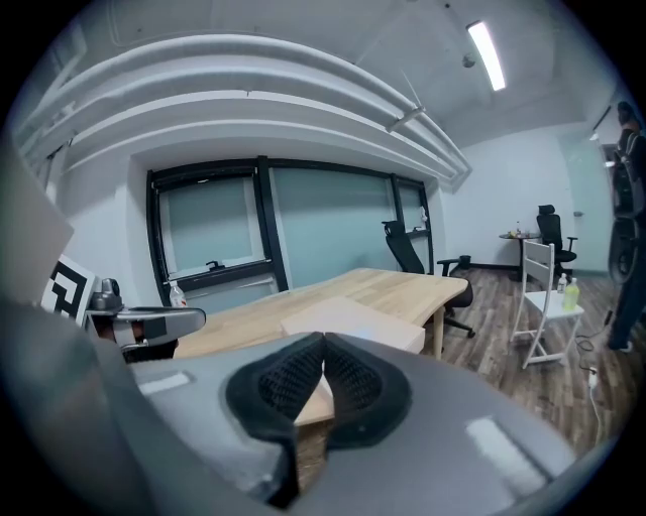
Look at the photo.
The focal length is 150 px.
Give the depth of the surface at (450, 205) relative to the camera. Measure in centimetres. approximately 240.5 centimetres
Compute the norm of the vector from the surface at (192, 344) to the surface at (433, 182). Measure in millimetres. approximately 3376 millimetres
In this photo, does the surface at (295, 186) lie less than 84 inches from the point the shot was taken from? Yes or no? yes
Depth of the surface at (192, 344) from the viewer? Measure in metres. approximately 0.418 metres
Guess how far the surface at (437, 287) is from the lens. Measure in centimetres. approximately 58.8 centimetres
